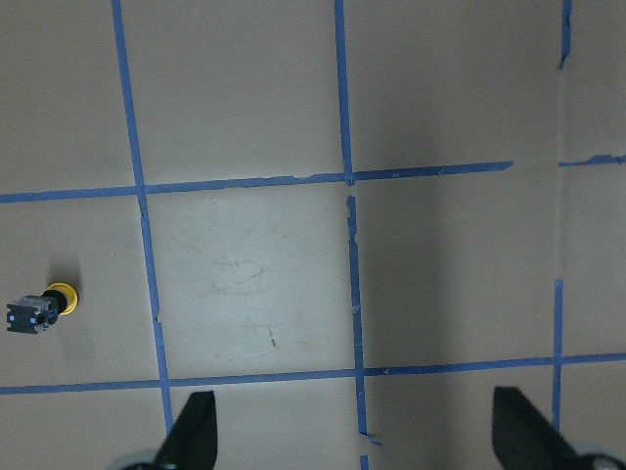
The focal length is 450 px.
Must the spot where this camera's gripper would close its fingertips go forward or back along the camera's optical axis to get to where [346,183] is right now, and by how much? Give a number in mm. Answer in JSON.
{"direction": "forward", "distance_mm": 360}

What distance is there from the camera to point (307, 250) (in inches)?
21.03

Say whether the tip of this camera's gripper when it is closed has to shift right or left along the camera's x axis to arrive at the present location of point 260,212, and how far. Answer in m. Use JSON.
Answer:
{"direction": "left", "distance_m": 0.076}

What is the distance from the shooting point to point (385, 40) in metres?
0.493

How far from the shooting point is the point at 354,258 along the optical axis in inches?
21.05

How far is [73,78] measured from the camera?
506 mm

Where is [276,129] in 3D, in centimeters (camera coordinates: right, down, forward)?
(-4.4, -12.1, 51.2)

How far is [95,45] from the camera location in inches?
19.67

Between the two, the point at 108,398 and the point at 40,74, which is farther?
the point at 108,398

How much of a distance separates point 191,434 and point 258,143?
1.399 ft

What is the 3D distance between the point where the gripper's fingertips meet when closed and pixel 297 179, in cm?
38.2

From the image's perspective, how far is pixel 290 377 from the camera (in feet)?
1.844

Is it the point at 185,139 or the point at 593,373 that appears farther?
the point at 593,373

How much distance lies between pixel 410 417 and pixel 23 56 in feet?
2.032

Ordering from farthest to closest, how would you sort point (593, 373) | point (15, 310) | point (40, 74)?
point (593, 373)
point (40, 74)
point (15, 310)

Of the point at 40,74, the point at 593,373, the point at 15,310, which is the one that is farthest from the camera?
the point at 593,373

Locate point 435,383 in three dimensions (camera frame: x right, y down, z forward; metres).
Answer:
(0.148, 0.181, 0.560)

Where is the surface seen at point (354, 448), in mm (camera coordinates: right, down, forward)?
(49, 269, 576)

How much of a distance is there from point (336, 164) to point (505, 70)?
0.209m

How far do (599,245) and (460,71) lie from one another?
258 millimetres

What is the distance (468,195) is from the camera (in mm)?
520

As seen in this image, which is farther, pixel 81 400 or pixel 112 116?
pixel 81 400

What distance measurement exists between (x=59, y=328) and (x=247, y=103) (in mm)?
359

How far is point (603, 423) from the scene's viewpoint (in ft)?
1.853

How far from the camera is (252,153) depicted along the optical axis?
1.694 feet

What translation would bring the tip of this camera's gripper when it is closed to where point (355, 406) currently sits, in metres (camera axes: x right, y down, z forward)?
(0.037, 0.155, 0.407)

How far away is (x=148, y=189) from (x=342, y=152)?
22.9cm
